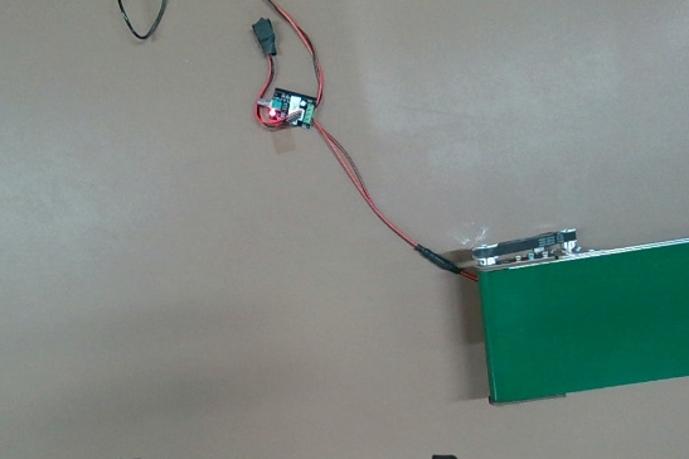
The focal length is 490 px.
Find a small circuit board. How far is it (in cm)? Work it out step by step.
Location: (287, 102)
Edge pixels: (268, 102), (312, 113)
Size in the image = √((312 − 268)² + (113 − 102)²) = 45 px
Real size ≈ 5.1 cm
Depth = focal length × real size ÷ size in the image = 490 × 5.1 ÷ 45 = 55.5 cm
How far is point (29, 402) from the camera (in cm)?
62.7
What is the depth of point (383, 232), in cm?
58.3
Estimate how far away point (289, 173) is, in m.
0.575
